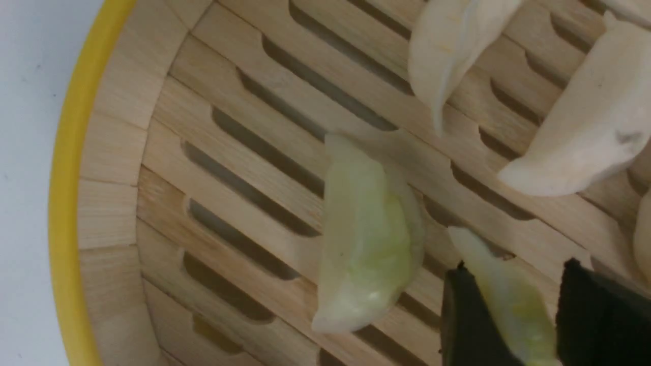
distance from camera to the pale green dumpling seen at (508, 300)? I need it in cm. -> 12.1
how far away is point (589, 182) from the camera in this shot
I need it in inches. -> 5.1
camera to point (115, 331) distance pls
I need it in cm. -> 12.0
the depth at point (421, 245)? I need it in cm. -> 13.7
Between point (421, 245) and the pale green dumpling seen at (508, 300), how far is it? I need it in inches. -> 1.1
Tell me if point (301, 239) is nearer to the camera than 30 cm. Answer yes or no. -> yes
